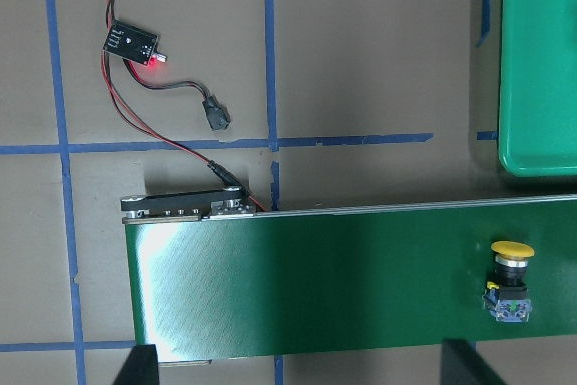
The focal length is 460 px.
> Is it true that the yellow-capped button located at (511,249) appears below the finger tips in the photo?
no
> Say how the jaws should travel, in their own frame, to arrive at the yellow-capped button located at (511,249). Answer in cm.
24.0 cm to the right; 4.2 cm down; 30.7 cm forward
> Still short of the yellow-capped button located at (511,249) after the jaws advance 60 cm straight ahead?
no
